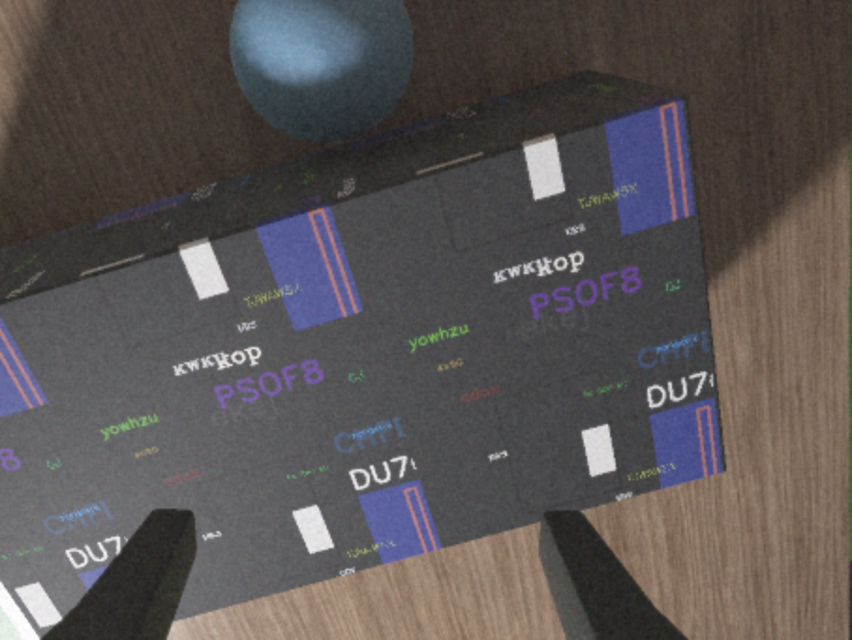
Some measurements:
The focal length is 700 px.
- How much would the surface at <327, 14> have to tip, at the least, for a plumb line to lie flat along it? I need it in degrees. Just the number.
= 67
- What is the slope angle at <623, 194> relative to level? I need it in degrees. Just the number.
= 0
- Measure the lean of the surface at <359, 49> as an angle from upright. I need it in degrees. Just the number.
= 67
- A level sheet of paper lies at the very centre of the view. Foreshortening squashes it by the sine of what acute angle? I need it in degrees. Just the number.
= 65
